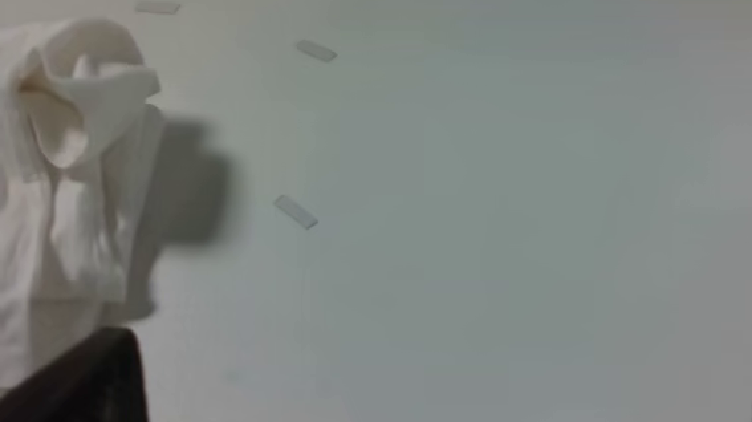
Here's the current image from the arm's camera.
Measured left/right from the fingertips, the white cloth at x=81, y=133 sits 15 cm to the left.
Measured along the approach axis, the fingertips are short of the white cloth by 22 cm.
